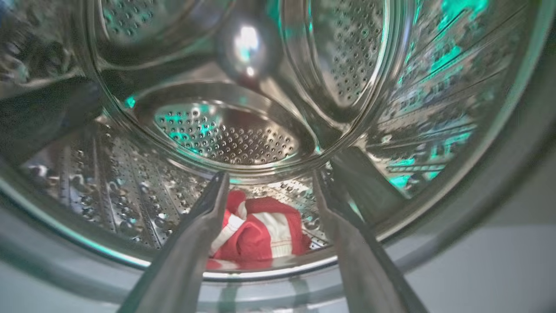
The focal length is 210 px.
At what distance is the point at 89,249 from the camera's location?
5.67 inches

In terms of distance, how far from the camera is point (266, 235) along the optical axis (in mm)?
205

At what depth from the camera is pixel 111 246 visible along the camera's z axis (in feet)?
0.502

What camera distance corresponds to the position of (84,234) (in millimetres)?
147

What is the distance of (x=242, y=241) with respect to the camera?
20.3cm

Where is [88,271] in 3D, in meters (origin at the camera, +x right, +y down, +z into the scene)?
(-0.125, 0.080, 0.136)

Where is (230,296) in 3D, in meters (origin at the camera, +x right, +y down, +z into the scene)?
(-0.035, 0.109, 0.159)

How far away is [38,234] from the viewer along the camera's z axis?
0.125 m

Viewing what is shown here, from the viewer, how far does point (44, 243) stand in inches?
4.93

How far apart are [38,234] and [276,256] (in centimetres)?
17.2

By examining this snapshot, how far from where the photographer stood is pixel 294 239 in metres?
0.208

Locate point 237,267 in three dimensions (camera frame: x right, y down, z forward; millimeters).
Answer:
(-33, 99, 181)

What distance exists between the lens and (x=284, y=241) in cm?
20.6
